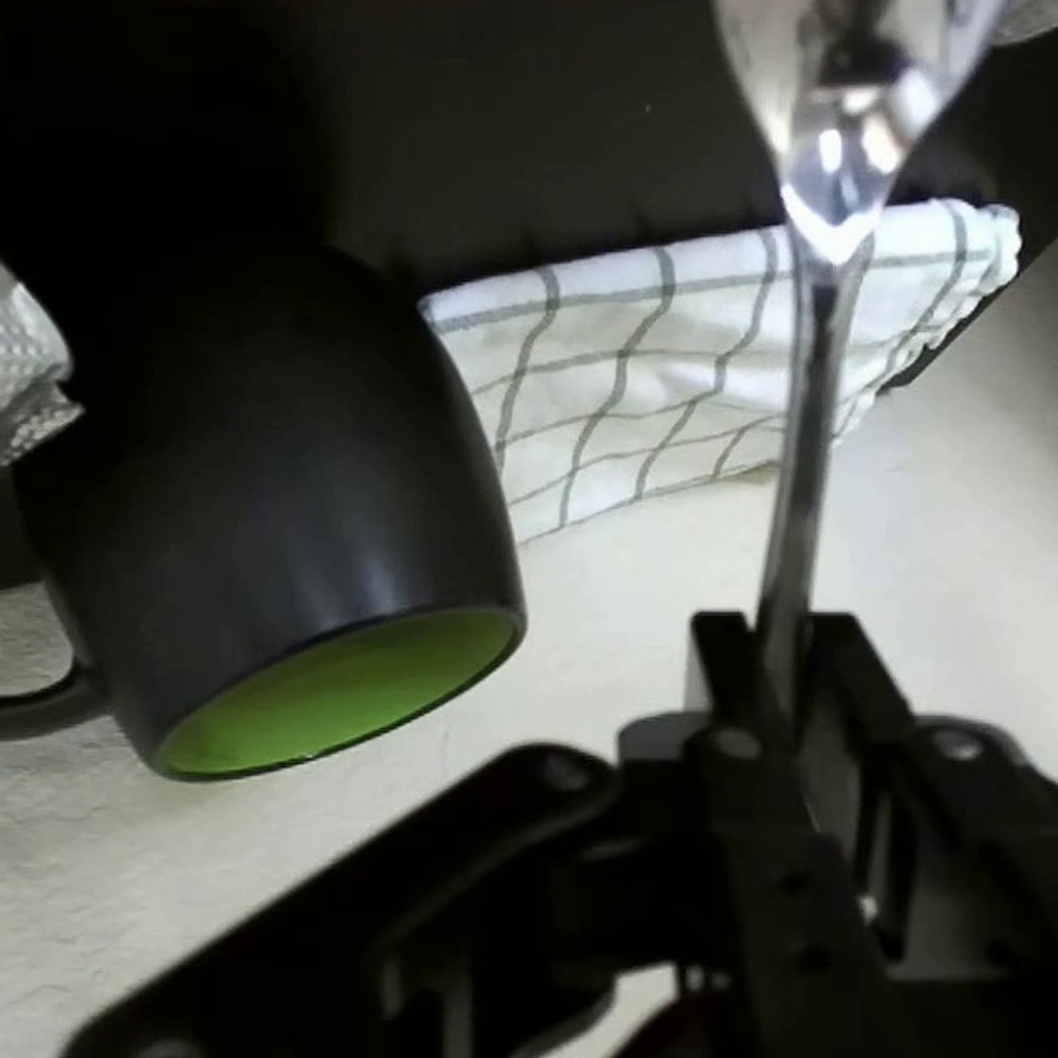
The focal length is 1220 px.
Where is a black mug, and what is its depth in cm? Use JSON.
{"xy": [261, 499], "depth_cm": 23.5}
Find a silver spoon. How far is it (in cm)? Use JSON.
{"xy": [853, 29], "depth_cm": 13.0}
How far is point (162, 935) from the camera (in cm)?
37.2
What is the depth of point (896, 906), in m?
0.129
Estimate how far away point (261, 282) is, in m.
0.254
